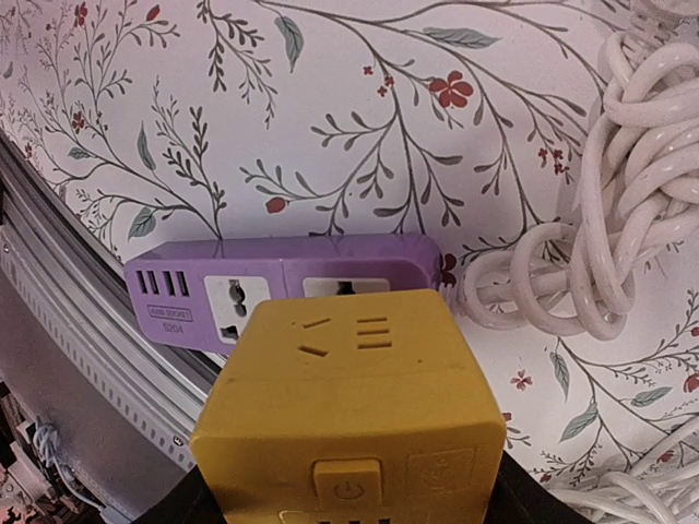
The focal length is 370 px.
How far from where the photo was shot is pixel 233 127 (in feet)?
0.531

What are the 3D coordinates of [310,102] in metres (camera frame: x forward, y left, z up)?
(0.147, 0.017, 0.067)

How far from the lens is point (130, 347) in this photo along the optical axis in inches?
9.72

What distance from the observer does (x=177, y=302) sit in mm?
168

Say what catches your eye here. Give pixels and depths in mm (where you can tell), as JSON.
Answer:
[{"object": "yellow cube adapter", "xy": [350, 405], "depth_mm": 66}, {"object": "coiled white cable", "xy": [623, 195]}, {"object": "purple power strip", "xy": [285, 289]}]

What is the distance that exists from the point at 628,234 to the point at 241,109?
0.162m

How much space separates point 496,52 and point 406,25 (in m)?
0.036

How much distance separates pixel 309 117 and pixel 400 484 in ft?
0.453

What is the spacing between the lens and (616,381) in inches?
5.65

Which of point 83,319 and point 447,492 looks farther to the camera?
point 83,319

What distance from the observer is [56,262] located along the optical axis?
0.825 feet

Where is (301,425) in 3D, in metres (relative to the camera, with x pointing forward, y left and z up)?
(0.062, 0.009, -0.030)

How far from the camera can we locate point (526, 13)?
0.359 feet

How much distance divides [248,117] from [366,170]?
6.1cm

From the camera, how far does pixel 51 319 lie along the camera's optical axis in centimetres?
28.5

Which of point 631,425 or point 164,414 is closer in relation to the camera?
point 631,425

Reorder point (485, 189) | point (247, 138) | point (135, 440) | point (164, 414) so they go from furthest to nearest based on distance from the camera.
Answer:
point (135, 440) → point (164, 414) → point (247, 138) → point (485, 189)

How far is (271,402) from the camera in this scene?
0.068m
